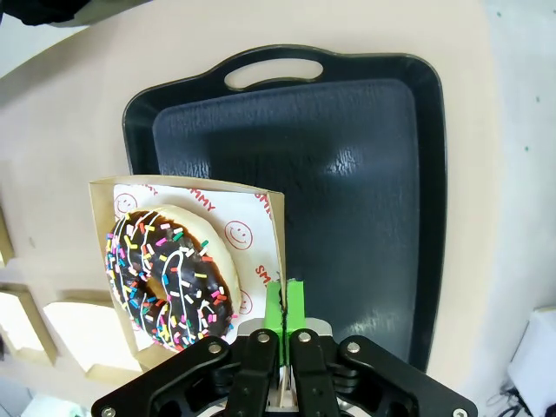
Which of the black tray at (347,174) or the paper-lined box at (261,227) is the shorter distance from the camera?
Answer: The paper-lined box.
